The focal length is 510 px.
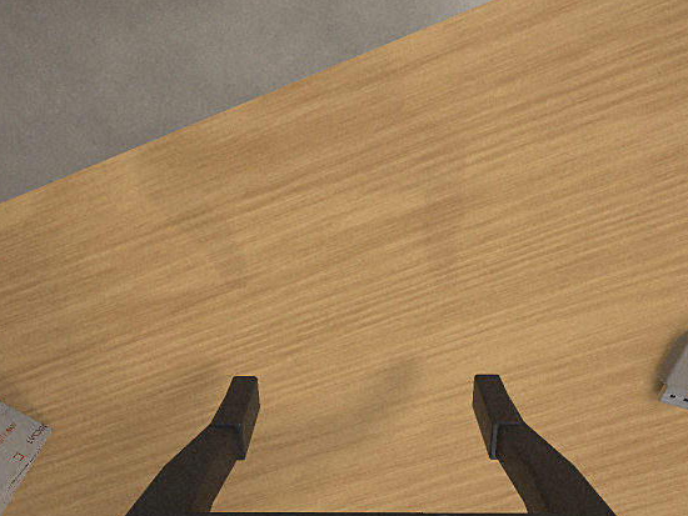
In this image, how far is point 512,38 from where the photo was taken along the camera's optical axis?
6.92 inches

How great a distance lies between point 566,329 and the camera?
0.214m

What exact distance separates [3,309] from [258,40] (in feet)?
2.027

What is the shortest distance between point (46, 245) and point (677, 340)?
0.264 meters

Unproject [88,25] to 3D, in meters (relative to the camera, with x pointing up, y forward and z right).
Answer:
(0.341, 0.738, -0.375)

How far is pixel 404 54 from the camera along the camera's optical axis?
17.9 centimetres

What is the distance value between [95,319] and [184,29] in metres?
0.640

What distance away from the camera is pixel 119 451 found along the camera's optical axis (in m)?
0.245

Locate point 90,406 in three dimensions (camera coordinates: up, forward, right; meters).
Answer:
(-0.068, 0.236, -0.116)

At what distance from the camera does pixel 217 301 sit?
0.215 m

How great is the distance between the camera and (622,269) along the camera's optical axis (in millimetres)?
203

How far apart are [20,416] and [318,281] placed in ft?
0.504

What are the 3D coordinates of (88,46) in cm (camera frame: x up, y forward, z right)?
(31.4, 74.8, -38.0)

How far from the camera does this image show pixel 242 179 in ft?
0.646

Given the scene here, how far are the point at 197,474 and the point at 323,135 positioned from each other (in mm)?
120

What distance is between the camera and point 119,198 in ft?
0.661

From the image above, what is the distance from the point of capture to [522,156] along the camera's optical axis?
19.0cm
